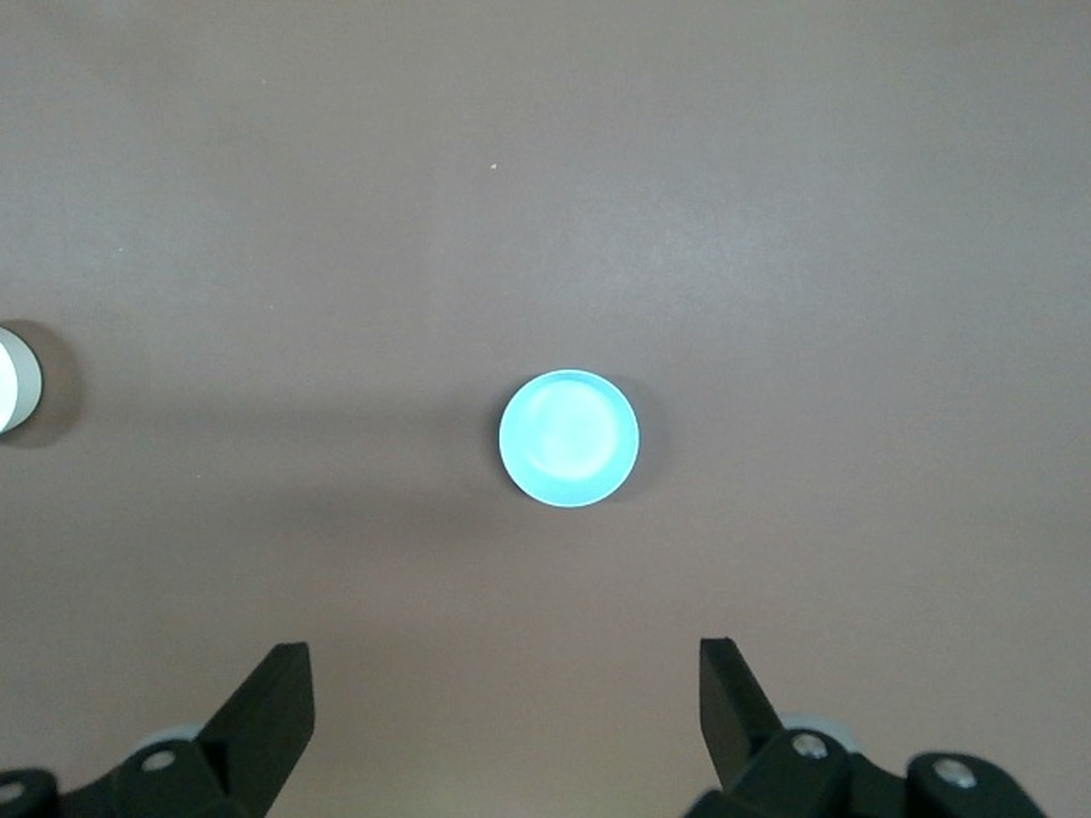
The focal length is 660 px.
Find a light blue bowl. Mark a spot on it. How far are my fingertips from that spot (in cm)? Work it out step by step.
Where the fingertips would meet: pixel (506, 651), depth ≈ 16.4 cm
Light blue bowl: pixel (570, 435), depth ≈ 60.4 cm
Ahead = object depth - fingertip depth = 60.4 - 16.4 = 44.0 cm
Right of the fingertips ≈ 2.9 cm
Down from the fingertips ≈ -3.8 cm
Straight-line distance = sqrt(ahead^2 + right^2 + down^2) = sqrt(44.0^2 + 2.9^2 + (-3.8)^2) = 44.3 cm
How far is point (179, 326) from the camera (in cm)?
60.9
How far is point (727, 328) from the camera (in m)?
0.601
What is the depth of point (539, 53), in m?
0.570
